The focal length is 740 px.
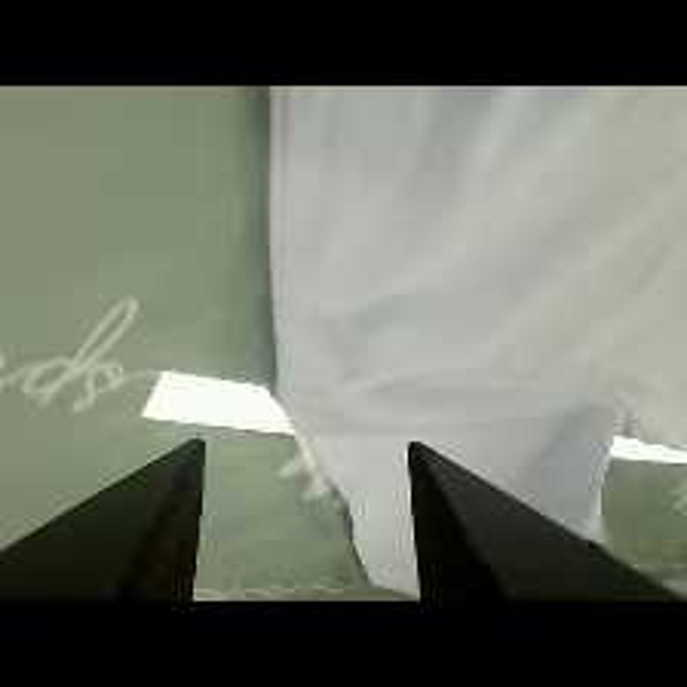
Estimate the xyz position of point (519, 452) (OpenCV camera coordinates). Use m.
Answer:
(0.100, 0.049, 0.370)

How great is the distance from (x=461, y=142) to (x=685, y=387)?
230 millimetres

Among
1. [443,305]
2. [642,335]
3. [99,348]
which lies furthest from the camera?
[642,335]

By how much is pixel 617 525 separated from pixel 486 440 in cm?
16.9

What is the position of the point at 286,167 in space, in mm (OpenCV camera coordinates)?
(-11, -60, 234)

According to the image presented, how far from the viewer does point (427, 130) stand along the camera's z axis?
0.819 ft

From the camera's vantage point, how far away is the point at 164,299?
0.784 feet

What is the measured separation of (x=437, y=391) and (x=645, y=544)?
0.27m

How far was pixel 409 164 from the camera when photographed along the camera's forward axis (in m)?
0.25

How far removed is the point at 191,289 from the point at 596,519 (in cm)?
31.7

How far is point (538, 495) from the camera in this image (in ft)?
1.31

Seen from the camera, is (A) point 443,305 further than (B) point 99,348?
Yes

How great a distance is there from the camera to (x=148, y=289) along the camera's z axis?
9.25 inches

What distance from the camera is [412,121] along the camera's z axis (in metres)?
0.24

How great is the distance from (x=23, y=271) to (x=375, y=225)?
0.386 ft

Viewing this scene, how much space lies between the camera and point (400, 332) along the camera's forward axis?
29.2cm

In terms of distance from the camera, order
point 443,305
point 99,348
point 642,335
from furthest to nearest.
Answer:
point 642,335
point 443,305
point 99,348

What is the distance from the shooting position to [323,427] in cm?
30.0

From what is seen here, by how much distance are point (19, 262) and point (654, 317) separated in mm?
289

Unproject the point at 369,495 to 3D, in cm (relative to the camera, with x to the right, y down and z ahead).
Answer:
(2.2, 6.4, 33.6)

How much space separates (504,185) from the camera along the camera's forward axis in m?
0.28

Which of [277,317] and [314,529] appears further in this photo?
[314,529]

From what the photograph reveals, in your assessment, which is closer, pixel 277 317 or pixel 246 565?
pixel 277 317
